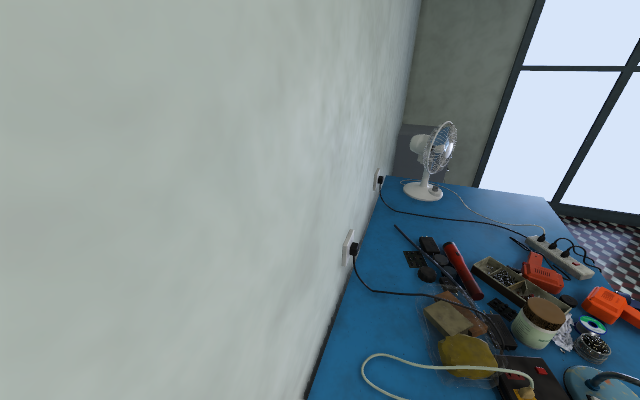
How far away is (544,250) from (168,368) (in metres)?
1.236

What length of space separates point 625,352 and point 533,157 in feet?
7.601

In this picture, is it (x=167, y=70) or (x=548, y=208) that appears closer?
(x=167, y=70)

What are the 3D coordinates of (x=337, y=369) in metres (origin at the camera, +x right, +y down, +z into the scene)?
(0.043, 0.420, 0.609)

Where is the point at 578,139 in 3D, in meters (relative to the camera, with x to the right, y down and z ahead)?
(2.321, -0.543, 2.210)

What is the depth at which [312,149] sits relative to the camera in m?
0.362

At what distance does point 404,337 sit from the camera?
0.678m

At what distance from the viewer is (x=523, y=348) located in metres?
0.651

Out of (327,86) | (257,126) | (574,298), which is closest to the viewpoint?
(257,126)

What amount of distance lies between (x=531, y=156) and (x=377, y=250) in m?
2.395

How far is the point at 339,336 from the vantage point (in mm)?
681

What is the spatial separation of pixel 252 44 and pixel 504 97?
278.6 centimetres

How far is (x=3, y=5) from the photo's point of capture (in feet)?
0.268

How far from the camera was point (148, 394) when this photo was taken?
16.4 cm

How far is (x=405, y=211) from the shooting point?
122.6cm

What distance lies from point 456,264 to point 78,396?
3.180 feet

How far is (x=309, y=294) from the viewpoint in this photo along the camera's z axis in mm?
481

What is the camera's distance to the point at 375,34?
0.629m

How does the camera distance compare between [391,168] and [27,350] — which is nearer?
[27,350]

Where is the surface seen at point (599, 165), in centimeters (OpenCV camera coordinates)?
(254.8, -31.5, 224.4)

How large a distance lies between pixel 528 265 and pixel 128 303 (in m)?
1.085

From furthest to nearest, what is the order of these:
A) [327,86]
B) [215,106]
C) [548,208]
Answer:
[548,208] > [327,86] > [215,106]

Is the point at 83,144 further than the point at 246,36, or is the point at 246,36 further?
the point at 246,36
